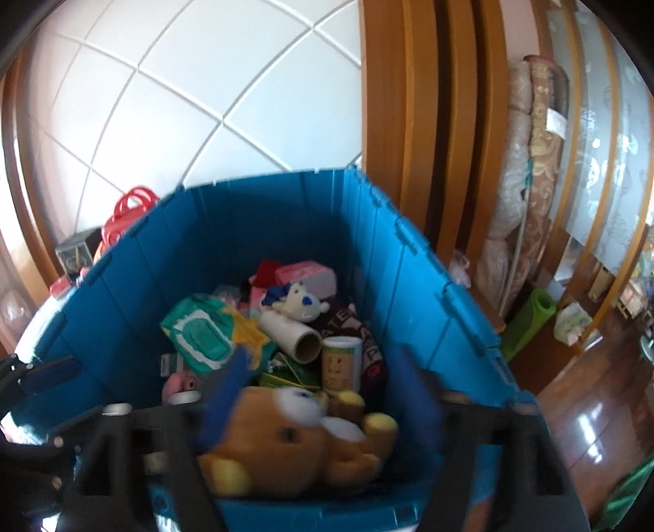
<question>Which lies at a shorter distance from the camera: the bin at 229,229 or the small green-label can at 341,362? Answer in JSON.</question>
<answer>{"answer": "small green-label can"}</answer>
<question>Which lies at a shorter distance from the camera: the point at 205,140 or the point at 213,185? Answer in JSON.</question>
<answer>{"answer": "point at 213,185"}</answer>
<question>Which lies at a shorter distance from the camera: the point at 370,95 or the point at 246,397? Answer in JSON.</question>
<answer>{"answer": "point at 246,397"}</answer>
<question>Which lies at a shorter distance from the camera: the point at 357,254 or the point at 216,332? Answer in JSON.</question>
<answer>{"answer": "point at 216,332"}</answer>
<question>Please report the distance between the lens and the point at 156,293. Use millimetres. No need to be exact. Answer in JSON.</question>
<answer>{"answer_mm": 351}</answer>
<question>Please determine how far apart the bin at 229,229 and the small green-label can at 341,362 are. Use millimetres. No need to be exact. Answer in JSON.</question>
<answer>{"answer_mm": 418}</answer>
